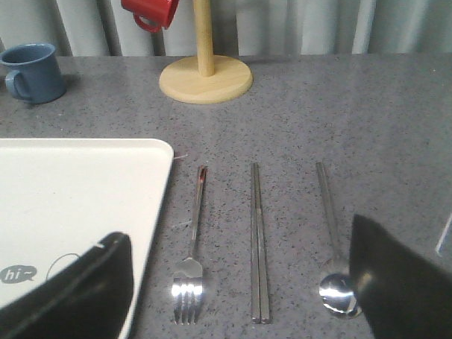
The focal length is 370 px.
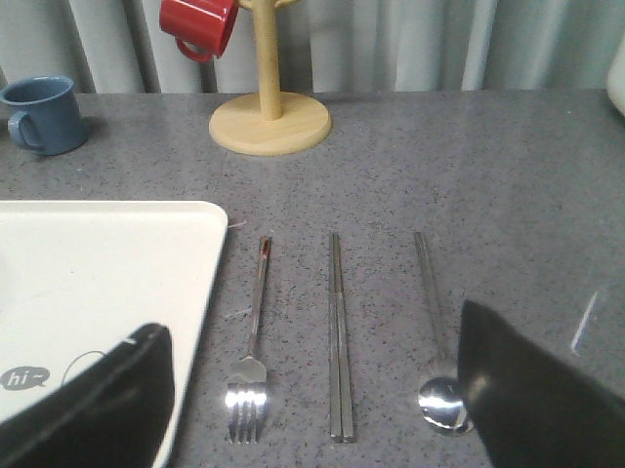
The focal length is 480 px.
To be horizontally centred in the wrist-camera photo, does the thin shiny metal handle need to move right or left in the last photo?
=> Left.
